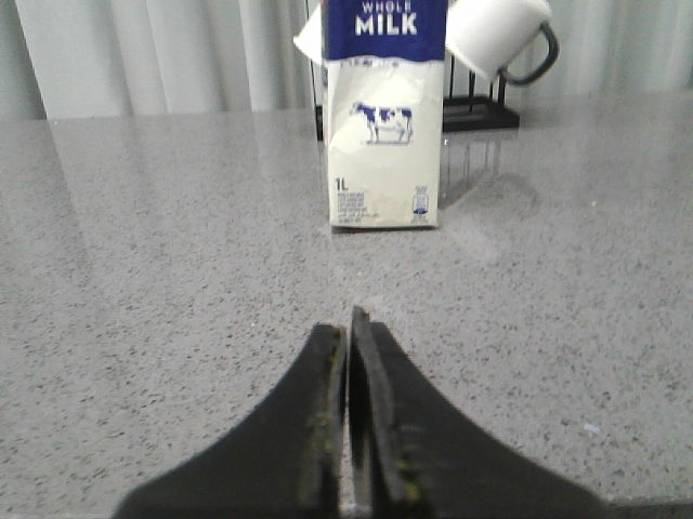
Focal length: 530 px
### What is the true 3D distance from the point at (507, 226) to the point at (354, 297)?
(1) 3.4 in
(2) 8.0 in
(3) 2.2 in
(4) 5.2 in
4

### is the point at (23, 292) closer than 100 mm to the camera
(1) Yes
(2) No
2

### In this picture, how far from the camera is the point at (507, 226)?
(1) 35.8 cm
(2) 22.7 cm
1

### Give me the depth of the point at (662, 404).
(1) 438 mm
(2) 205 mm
2

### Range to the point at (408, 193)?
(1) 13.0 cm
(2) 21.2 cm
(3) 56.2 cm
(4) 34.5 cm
4

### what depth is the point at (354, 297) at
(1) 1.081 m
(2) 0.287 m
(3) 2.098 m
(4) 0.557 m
2

